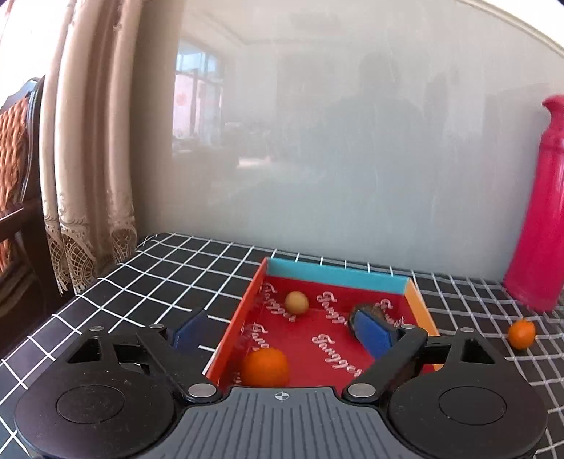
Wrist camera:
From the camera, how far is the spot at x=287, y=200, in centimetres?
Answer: Roughly 47.3 centimetres from the viewpoint.
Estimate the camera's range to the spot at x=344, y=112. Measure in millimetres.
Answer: It's roughly 409 millimetres from the lens.
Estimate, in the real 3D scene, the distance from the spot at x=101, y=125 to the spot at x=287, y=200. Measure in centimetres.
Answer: Straight line: 39.6 centimetres.
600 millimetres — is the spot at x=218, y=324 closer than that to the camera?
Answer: Yes.
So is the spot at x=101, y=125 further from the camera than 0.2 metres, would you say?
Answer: Yes.
